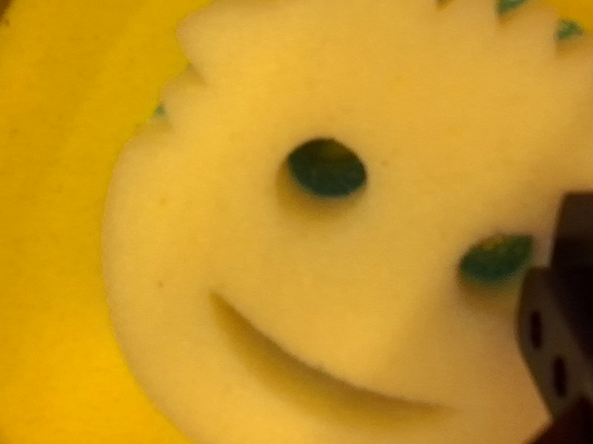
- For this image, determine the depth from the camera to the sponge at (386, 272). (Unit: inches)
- 6.3 inches
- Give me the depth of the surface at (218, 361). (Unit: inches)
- 6.4 inches
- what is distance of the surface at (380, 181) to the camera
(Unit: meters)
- 0.153 meters
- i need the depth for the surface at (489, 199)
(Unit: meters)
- 0.155 meters
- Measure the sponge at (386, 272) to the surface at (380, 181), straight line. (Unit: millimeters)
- 16 millimeters
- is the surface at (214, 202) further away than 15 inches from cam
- no
